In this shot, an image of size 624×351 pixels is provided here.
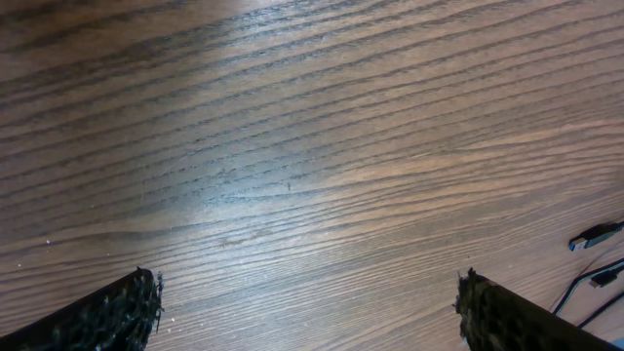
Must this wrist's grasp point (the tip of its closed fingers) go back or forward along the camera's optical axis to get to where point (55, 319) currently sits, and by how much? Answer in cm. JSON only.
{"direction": "back", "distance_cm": 3.2}

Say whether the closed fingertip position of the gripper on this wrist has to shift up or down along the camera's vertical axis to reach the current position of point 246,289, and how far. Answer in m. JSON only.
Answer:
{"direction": "down", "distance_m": 0.041}

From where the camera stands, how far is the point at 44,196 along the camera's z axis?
0.141 metres

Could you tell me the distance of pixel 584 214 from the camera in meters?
0.282

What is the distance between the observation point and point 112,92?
12.8 cm

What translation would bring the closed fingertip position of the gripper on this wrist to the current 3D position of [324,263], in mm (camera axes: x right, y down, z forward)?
(8, 26, 122)

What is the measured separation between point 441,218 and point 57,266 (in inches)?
9.22

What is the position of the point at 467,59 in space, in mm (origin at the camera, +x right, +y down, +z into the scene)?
(82, -62, 167)

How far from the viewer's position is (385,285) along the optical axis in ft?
0.820

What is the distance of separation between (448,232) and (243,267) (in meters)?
0.152

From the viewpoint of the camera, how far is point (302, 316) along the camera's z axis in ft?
0.789

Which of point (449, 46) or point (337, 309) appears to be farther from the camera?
point (337, 309)

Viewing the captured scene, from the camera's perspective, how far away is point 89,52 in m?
0.119

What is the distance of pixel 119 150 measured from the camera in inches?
5.53

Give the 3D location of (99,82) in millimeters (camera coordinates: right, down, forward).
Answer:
(-85, -37, 125)

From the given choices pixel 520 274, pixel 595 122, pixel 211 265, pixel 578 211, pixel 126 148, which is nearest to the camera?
pixel 126 148

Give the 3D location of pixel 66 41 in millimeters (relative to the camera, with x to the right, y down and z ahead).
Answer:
(-91, -50, 115)

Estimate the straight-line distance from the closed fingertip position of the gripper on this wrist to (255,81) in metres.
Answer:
0.093

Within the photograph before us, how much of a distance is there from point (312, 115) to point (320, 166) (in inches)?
1.19

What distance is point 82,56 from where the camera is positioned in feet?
0.390

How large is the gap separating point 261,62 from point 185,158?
0.189 ft

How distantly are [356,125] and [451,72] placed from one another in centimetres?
5.9

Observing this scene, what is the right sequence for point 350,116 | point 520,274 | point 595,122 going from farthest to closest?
1. point 520,274
2. point 595,122
3. point 350,116

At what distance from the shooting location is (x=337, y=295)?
0.240m

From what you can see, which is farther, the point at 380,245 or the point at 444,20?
the point at 380,245

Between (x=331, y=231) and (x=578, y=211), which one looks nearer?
(x=331, y=231)

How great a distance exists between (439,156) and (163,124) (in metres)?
0.156
